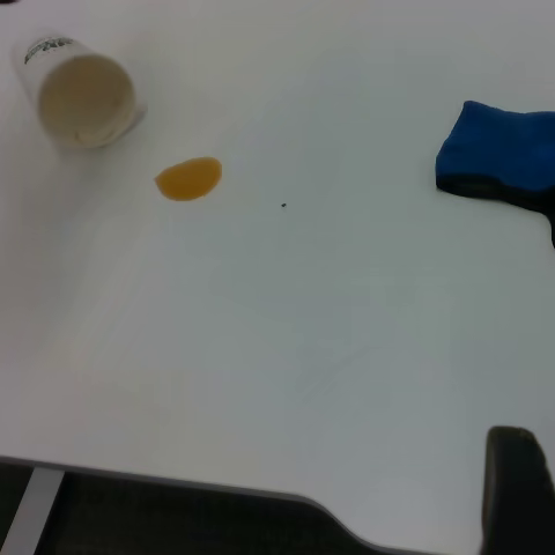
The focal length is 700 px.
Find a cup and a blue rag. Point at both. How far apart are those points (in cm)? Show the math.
Cup: at (81, 93), depth: about 61.7 cm
Blue rag: at (525, 161), depth: about 59.1 cm
Gap across the image: about 38.6 cm
Depth gap = 61.7 - 59.1 = 2.6 cm
Straight-line distance = sqrt(gap across the image^2 + depth gap^2) = sqrt(38.6^2 + 2.6^2) = 38.7 cm
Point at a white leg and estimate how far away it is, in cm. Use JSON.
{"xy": [44, 490], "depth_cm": 59.9}
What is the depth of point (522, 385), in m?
0.500
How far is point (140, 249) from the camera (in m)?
0.591
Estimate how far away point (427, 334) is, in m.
0.527
